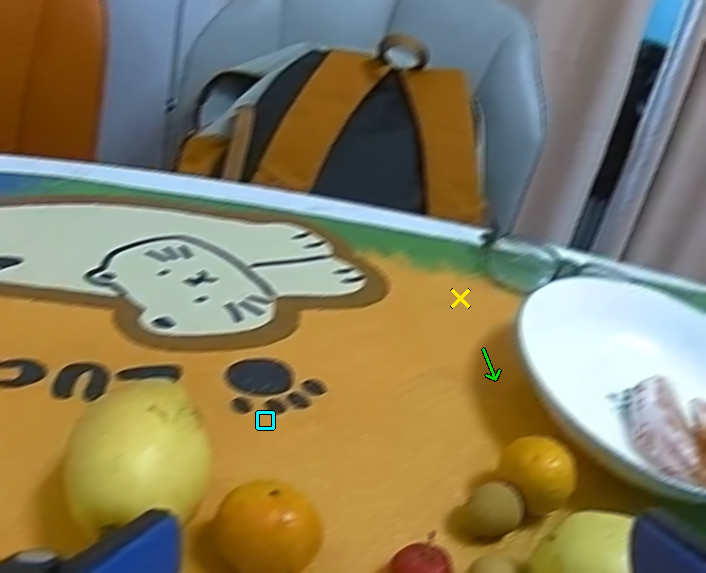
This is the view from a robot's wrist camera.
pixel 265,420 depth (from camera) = 35.4 cm
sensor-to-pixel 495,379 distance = 42.2 cm
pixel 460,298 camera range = 49.3 cm
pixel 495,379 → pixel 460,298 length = 8.7 cm
